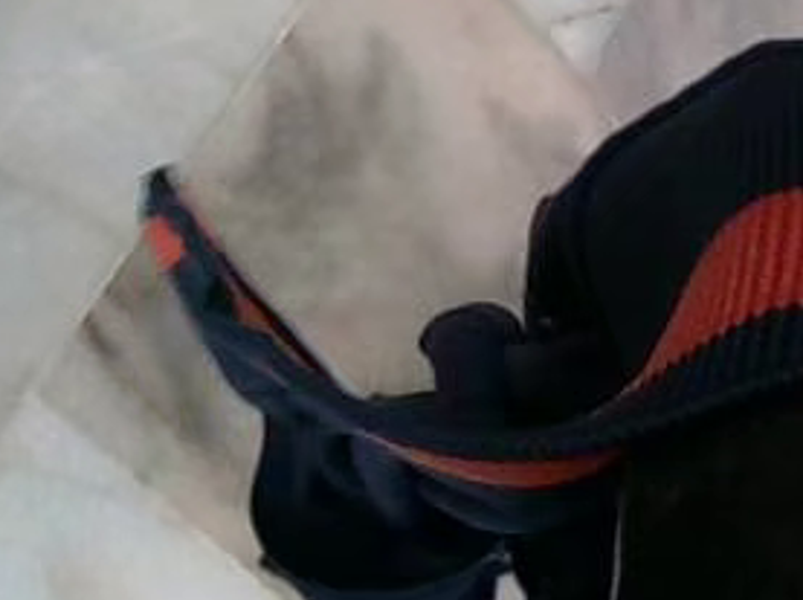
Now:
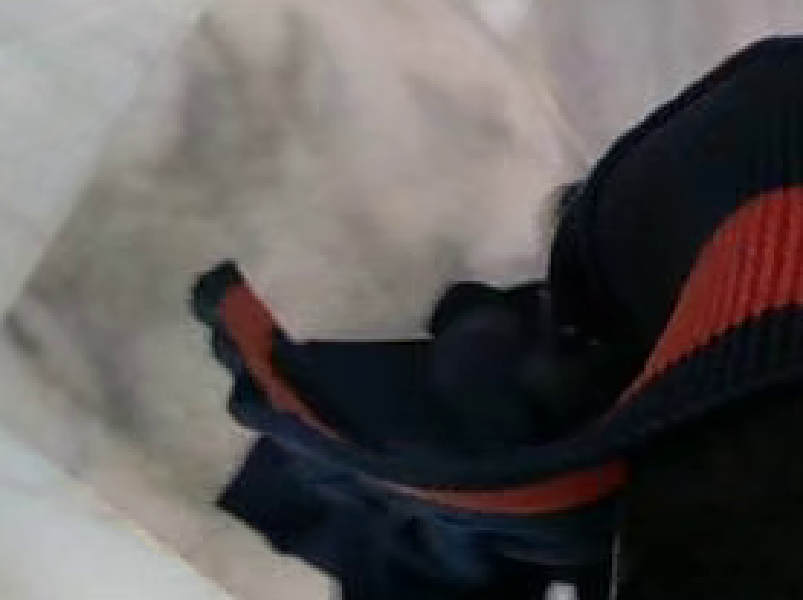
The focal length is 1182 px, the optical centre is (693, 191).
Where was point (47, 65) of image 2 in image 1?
[138, 76]
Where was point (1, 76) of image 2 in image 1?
[93, 85]
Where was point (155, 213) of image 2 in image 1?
[234, 225]
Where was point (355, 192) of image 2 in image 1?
[428, 214]
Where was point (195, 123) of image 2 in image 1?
[277, 139]
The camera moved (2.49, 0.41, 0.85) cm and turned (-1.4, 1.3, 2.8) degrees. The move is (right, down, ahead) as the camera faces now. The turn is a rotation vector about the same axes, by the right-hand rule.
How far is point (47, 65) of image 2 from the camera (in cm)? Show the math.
Match in image 1: (138, 76)
Lens distortion: small
Corrected for the turn = (138, 76) rotated by (1.4, -1.3, -2.8) degrees = (98, 74)
Shift in x = 98 - 47 = 51 px
Pixels from centre = 98 - 693 = -595 px
Depth = (focal length · move right - pixels from centre · move ahead) / shift = (1182 · 2.49 - (-595) · 0.85) / 51 = (2943.18 - (-505.75)) / 51 = 3448.93 / 51 = 67.6 cm
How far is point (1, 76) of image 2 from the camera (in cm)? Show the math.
Match in image 1: (93, 85)
Lens distortion: small
Corrected for the turn = (93, 85) rotated by (1.4, -1.3, -2.8) degrees = (52, 85)
Shift in x = 52 - 1 = 51 px
Pixels from centre = 52 - 693 = -641 px
Depth = (focal length · move right - pixels from centre · move ahead) / shift = (1182 · 2.49 - (-641) · 0.85) / 51 = (2943.18 - (-544.85)) / 51 = 3488.03 / 51 = 68.4 cm
